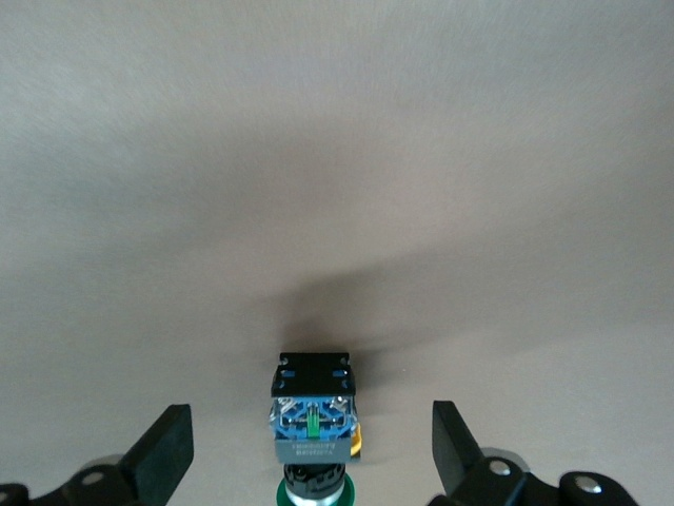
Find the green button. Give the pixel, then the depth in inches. (313, 422), 6.8 inches
